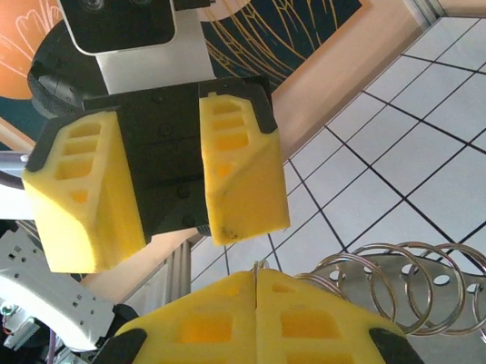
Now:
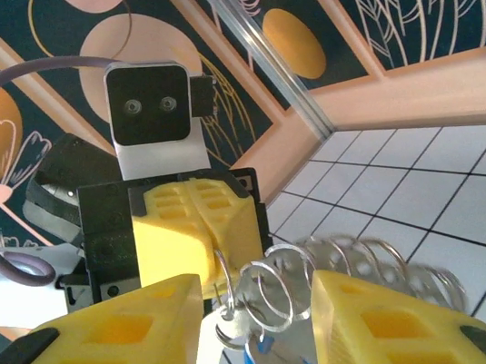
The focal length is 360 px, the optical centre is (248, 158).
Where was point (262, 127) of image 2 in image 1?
[347, 10]
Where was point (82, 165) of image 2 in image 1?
moved
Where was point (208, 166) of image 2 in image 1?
moved
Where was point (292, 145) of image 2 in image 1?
[384, 34]
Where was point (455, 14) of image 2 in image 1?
out of view
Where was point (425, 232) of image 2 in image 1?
out of view
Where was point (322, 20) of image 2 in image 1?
out of view
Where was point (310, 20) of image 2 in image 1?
out of view
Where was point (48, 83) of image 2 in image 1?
out of view
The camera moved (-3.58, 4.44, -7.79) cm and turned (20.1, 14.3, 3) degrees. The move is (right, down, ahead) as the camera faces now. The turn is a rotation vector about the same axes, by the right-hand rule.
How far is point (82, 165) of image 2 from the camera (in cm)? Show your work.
In image 1: it moved, so can't triangulate
Depth ≈ 25.3 cm
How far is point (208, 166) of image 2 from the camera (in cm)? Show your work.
In image 1: it moved, so can't triangulate
Depth ≈ 21.2 cm
